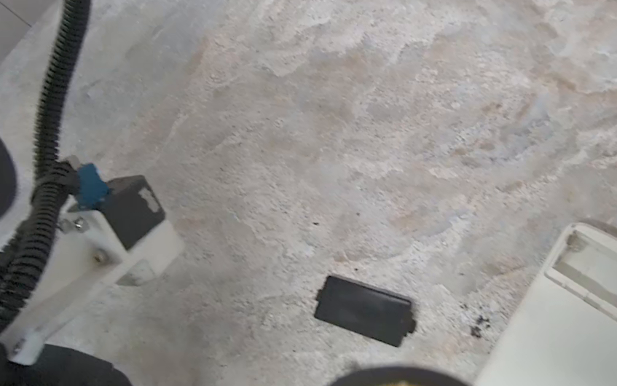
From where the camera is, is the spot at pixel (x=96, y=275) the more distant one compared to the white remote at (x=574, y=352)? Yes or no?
yes

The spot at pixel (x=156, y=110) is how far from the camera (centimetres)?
41.3 centimetres

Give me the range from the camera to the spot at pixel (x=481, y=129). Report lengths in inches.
11.2 inches

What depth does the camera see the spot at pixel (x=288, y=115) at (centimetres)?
35.4 centimetres

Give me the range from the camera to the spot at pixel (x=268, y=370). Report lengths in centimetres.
28.9 centimetres

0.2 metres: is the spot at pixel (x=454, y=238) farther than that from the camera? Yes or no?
yes

